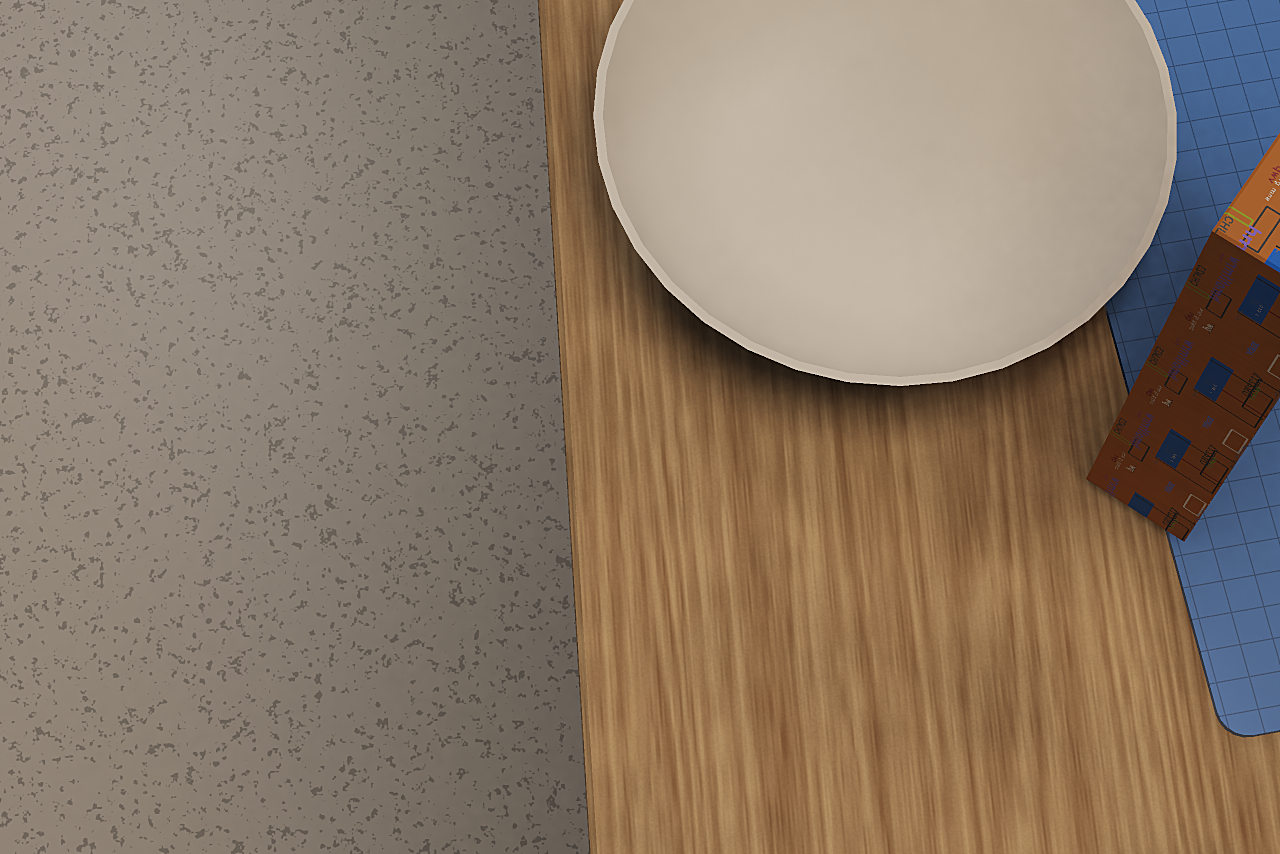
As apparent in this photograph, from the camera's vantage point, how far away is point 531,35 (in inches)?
65.66

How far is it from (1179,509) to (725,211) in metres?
0.177

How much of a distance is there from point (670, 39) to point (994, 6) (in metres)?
0.111

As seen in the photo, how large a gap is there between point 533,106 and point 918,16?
0.745 m

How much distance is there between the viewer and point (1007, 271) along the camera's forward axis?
2.921 ft

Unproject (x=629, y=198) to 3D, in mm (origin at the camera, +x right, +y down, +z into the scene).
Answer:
(-3, -73, 871)

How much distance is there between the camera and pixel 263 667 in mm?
1522

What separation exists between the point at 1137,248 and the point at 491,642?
73.2 centimetres

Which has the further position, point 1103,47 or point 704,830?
point 1103,47

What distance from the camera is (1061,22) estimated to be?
910mm

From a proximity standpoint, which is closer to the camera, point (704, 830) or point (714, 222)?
point (704, 830)

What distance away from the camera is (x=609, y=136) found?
874mm

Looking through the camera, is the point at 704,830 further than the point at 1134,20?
No

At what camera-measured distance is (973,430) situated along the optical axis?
0.882m

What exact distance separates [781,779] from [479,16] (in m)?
0.918

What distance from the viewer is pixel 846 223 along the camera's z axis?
90.0 centimetres

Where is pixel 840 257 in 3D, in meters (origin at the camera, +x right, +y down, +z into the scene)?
(0.066, -0.055, 0.895)

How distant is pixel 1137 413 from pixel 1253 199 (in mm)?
123

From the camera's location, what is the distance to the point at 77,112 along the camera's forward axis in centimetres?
164.3

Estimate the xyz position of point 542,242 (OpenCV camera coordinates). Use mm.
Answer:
(-58, -109, 1618)

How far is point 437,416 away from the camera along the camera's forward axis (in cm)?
157.7
